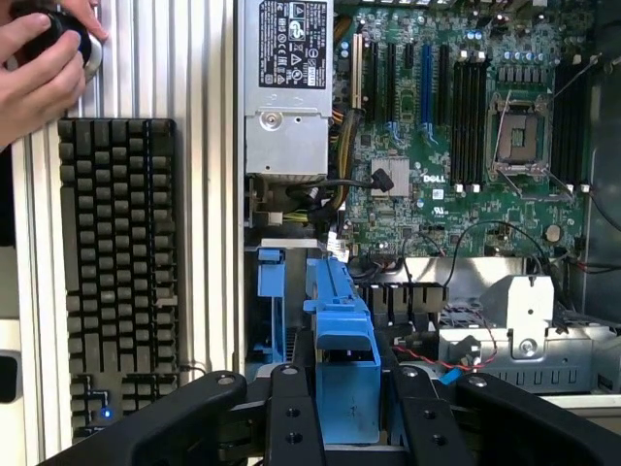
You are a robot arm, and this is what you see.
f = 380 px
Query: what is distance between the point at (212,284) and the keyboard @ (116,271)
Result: About 106 mm
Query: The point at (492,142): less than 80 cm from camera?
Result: Yes
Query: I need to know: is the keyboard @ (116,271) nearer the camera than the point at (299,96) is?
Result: No
